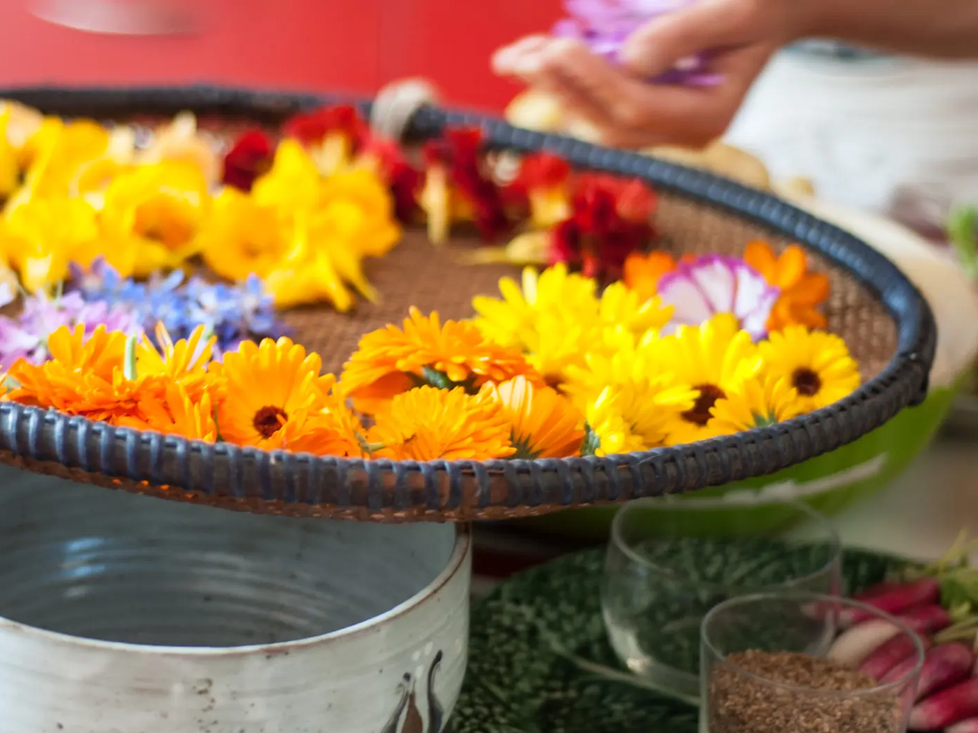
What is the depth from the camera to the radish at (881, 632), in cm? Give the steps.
Edges: (830, 658), (943, 610)
True span across the view ≈ 4.8 cm
Apparent span = √((943 - 830)² + (658 - 610)²) = 123 px
Focal length ≈ 2840 px
Depth = focal length × true span / apparent span = 2840 × 4.8 / 123 = 110.8 cm
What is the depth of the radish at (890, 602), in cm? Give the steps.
Edges: (843, 612), (938, 594)
True span across the view ≈ 4.0 cm
Apparent span = √((938 - 843)² + (612 - 594)²) = 97 px
Depth = focal length × true span / apparent span = 2840 × 4.0 / 97 = 117.1 cm
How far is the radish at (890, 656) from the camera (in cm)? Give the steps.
Edges: (865, 673), (923, 634)
True span across the view ≈ 2.7 cm
Apparent span = √((923 - 865)² + (673 - 634)²) = 70 px
Depth = focal length × true span / apparent span = 2840 × 2.7 / 70 = 109.5 cm
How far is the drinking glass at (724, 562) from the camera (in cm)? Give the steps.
Edges: (600, 593), (841, 593)
True span across the view ≈ 9.9 cm
Apparent span = 841 - 600 = 241 px
Depth = focal length × true span / apparent span = 2840 × 9.9 / 241 = 116.7 cm
